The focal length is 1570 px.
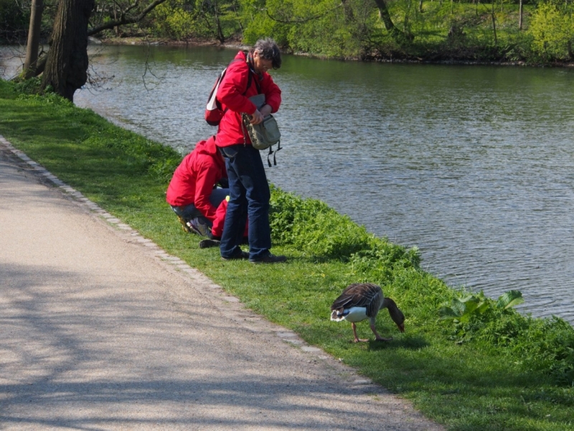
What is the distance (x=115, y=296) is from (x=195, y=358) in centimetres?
247

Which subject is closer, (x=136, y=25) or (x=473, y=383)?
(x=473, y=383)

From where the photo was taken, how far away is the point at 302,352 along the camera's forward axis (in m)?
10.6

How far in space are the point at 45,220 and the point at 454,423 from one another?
366 inches

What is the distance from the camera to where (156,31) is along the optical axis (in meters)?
57.8

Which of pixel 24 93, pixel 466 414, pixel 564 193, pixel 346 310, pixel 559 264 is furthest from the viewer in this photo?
pixel 24 93

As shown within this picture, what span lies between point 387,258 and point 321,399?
7846mm

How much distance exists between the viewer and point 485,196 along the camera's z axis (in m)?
31.5

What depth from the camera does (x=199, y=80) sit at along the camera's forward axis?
73062 millimetres

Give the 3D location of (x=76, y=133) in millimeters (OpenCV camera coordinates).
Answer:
(-3892, -1505, 29000)

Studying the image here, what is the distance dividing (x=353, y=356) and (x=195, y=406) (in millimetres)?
2179

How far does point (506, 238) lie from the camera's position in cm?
2577

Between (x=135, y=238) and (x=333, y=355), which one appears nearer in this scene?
(x=333, y=355)

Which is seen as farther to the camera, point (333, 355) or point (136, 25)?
point (136, 25)

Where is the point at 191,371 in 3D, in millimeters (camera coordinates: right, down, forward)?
(-588, 953, 9625)

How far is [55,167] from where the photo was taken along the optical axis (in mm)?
23078

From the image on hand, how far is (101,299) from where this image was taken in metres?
12.2

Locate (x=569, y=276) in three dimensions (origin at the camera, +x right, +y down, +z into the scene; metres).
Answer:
(3.98, 0.87, 22.12)

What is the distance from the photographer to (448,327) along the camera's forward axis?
12391mm

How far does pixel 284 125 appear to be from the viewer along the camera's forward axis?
4834 cm

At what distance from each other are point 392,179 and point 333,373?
24.4 meters

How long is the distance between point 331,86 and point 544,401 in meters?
61.0

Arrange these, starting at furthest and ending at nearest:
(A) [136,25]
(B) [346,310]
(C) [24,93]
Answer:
(A) [136,25], (C) [24,93], (B) [346,310]
